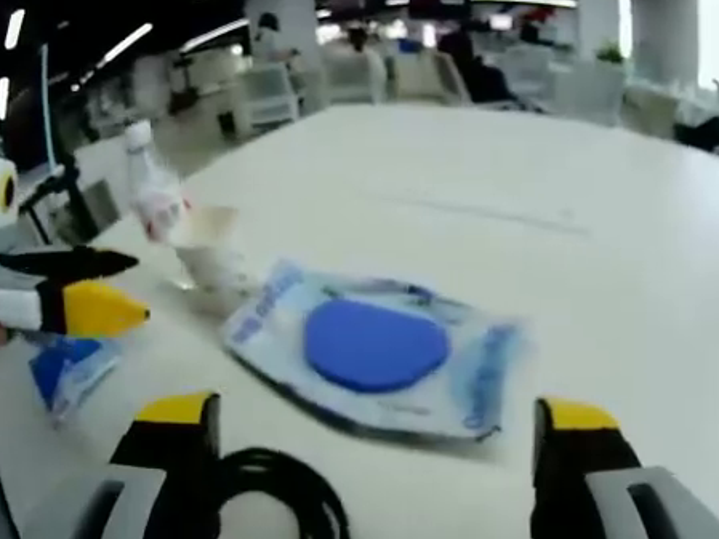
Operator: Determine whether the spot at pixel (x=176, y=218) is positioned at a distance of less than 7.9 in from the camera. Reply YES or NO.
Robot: NO
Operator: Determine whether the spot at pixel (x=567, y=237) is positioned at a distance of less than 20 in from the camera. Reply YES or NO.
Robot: YES
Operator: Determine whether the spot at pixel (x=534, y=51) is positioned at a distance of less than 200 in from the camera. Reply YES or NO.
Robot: YES
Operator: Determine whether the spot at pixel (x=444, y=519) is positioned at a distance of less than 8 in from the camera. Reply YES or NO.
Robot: YES
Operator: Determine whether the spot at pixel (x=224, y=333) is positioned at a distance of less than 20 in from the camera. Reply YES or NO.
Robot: YES
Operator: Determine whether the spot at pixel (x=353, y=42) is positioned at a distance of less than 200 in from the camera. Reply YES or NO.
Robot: YES
